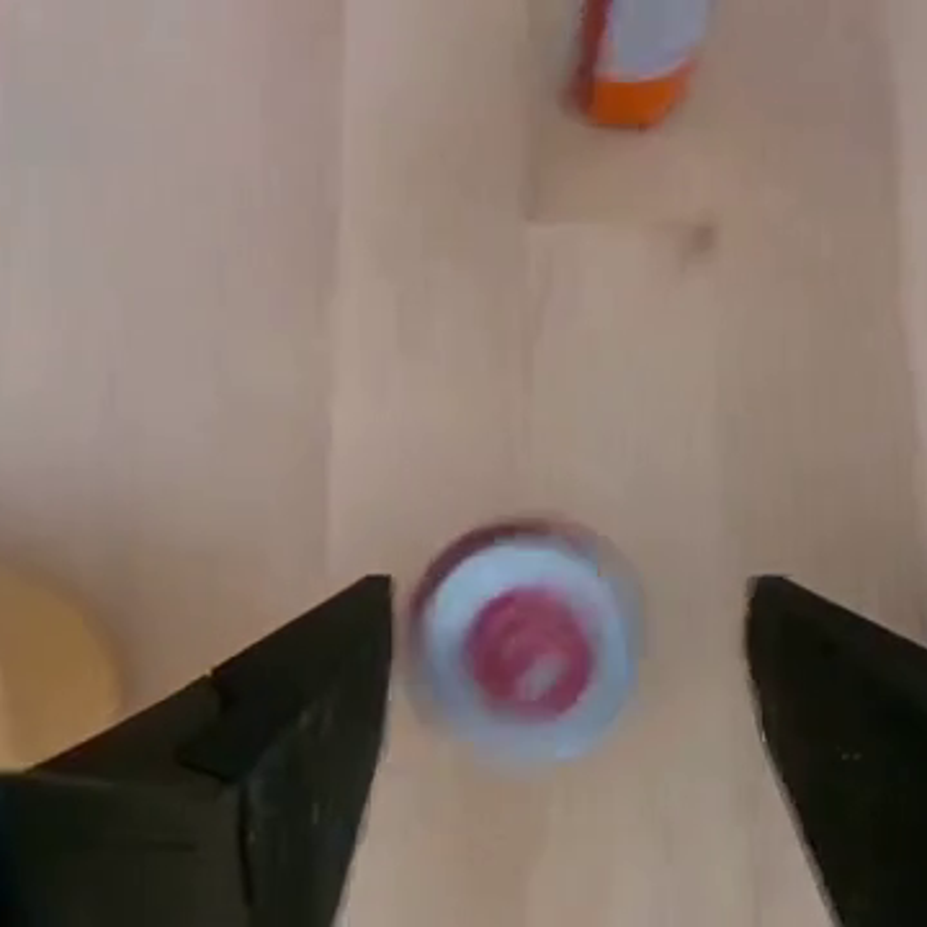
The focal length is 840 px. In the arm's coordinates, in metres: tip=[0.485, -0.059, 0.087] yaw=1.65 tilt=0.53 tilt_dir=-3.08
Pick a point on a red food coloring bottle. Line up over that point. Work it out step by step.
Red food coloring bottle: pixel (526, 642)
Where the gripper would land: (559, 617)
Gap right in the picture ≈ -0.005 m
Gap up in the picture ≈ -0.004 m
Picture right, in the arm's axes = (cos(yaw), sin(yaw)) = (cos(1.65), sin(1.65)) = (-0.079, 0.997)
Picture up, in the arm's axes = (-sin(yaw), cos(yaw)) = (-0.997, -0.079)
Move = gap right × picture right + gap up × picture up = -0.005 × (-0.079, 0.997) + (-0.004) × (-0.997, -0.079) = (0.004, -0.005) m
New position = tip + move = (0.485, -0.059) + (0.004, -0.005) = (0.489, -0.064) m
Length of the move = √(0.004² + (-0.005)²) = 0.006 m
Lined up to begin with (within 0.02 m)? 0.006 < 0.02, so yes
